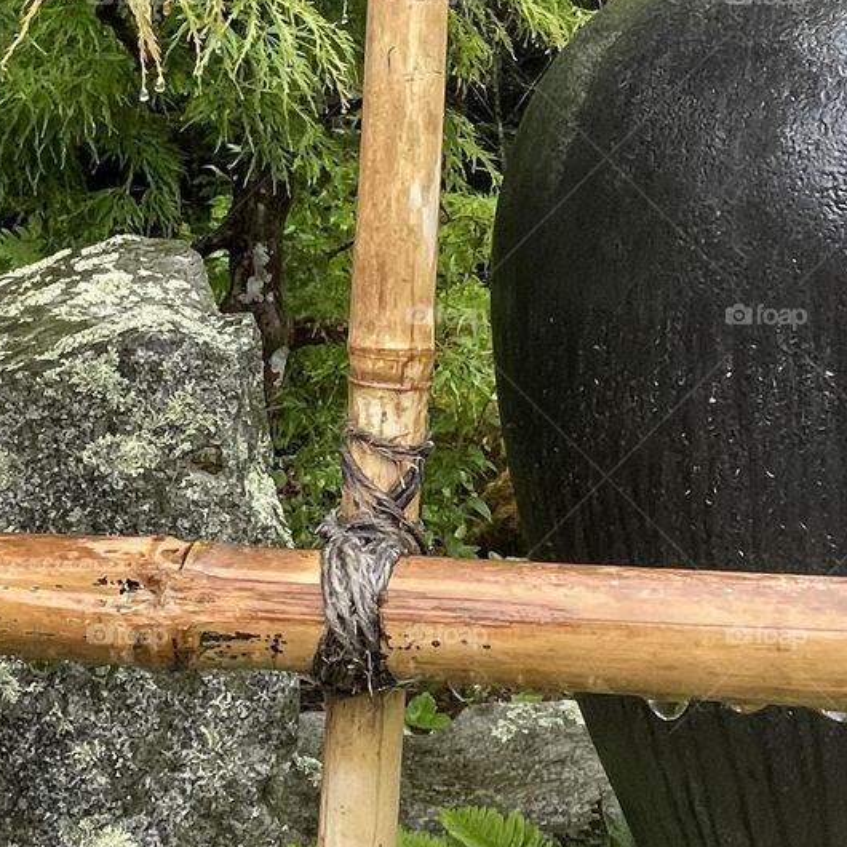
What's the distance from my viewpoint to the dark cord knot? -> ~69.6 centimetres
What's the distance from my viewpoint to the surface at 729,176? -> ~84.6 centimetres
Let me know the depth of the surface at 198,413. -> ~95.5 centimetres
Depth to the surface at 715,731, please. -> ~87.3 centimetres
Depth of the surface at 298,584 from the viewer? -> ~69.8 centimetres
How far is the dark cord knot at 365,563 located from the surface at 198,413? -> ~28.5 centimetres
